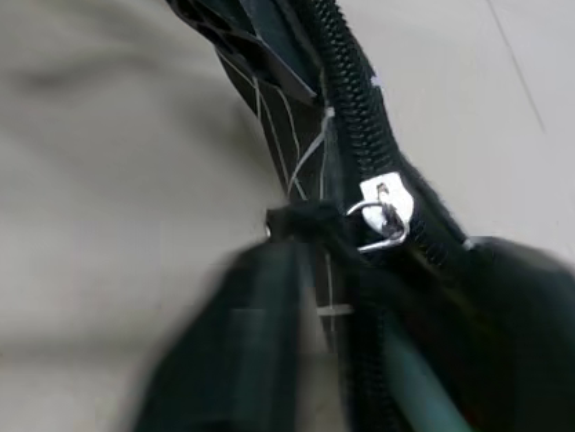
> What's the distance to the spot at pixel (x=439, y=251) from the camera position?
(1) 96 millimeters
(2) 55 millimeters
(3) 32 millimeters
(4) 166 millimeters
(1) 96 millimeters
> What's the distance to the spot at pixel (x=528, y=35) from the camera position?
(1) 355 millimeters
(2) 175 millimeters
(1) 355 millimeters
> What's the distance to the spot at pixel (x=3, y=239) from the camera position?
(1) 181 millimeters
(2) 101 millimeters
(1) 181 millimeters
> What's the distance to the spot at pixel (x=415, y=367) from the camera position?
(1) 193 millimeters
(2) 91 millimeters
(2) 91 millimeters
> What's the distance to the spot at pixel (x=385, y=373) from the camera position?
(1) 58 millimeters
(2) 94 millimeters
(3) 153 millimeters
(2) 94 millimeters
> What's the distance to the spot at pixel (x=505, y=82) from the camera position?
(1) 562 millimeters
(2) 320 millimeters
(2) 320 millimeters
